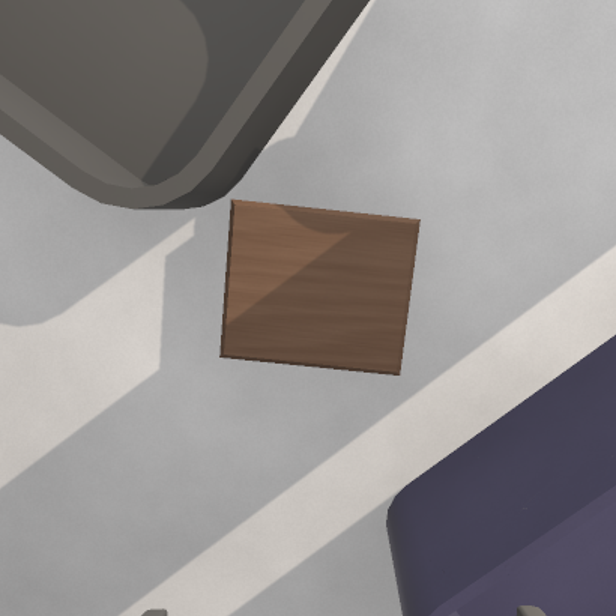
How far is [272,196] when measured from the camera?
19.8cm

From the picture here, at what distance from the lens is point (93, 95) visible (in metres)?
0.193

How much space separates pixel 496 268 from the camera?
0.653 feet

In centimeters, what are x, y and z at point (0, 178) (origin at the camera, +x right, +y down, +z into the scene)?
(-9.3, -3.9, 20.0)

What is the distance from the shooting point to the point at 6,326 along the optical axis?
207 millimetres

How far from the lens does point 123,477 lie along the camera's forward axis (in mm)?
213

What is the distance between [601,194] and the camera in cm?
19.5

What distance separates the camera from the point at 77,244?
202 millimetres

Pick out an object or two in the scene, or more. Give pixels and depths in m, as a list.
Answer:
- block (317, 287): 0.177 m

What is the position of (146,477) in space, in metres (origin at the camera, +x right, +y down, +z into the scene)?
(-0.054, 0.057, 0.213)

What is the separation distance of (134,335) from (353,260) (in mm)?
78

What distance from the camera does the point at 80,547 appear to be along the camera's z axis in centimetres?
21.8
